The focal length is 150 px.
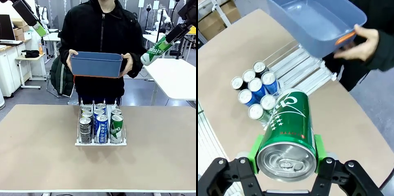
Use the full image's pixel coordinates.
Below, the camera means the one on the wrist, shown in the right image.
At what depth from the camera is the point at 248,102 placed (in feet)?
1.621

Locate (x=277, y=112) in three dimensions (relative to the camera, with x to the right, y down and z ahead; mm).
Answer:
(-18, 14, 146)

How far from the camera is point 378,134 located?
55.7 centimetres

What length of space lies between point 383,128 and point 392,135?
15.3 cm

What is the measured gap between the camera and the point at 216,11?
1550 millimetres

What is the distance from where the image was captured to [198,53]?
0.748 m

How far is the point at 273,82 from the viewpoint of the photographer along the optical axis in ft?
1.650

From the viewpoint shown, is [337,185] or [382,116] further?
[382,116]

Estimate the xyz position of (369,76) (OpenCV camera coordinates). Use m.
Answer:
(0.882, -0.257, 1.599)

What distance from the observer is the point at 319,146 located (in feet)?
0.409

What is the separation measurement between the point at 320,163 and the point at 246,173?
0.186 feet

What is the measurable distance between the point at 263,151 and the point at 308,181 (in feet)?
1.709

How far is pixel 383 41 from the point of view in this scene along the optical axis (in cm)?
33.0

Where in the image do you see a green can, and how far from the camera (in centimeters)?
(290, 128), 11.3 centimeters

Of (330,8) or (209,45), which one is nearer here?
(330,8)

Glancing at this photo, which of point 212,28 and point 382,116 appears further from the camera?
point 212,28

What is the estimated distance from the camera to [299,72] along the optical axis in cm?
65.5

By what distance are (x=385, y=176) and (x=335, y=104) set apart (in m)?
0.407
